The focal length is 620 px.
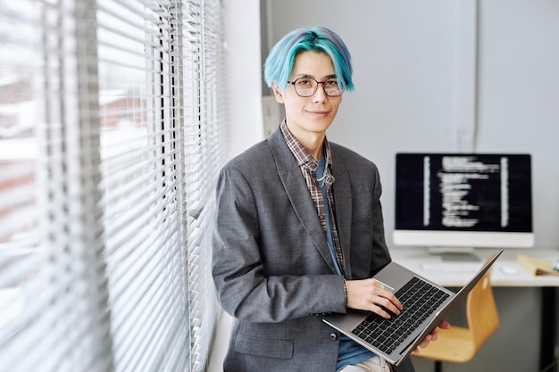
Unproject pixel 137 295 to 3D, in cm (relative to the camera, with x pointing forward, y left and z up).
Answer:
(96, 22, -17)

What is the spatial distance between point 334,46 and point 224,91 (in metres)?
1.05

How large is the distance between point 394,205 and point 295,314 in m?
1.75

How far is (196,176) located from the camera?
1.68 meters

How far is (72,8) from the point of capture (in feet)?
2.12

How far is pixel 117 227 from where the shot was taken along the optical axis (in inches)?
32.6

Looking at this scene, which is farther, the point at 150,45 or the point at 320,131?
the point at 320,131

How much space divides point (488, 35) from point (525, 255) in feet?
3.47

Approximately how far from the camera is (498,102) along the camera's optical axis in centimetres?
299

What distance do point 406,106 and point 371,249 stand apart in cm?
154

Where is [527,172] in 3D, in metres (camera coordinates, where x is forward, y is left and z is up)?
(2.76, -1.10, 0.06)

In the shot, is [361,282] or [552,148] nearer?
[361,282]

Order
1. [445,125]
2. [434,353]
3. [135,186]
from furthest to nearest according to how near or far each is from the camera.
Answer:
[445,125], [434,353], [135,186]

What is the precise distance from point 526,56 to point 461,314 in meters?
1.30

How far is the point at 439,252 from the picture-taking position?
9.39ft

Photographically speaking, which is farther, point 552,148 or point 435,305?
point 552,148

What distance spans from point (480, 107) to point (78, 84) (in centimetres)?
263

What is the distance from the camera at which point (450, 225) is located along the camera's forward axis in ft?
9.03

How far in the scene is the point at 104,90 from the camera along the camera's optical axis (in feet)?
2.83

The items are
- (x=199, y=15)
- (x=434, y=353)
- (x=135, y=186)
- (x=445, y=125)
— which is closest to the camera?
(x=135, y=186)

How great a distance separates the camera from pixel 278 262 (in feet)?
4.63

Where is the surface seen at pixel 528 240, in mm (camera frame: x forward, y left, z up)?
(2734, -1097, -240)

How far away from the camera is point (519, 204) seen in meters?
2.75
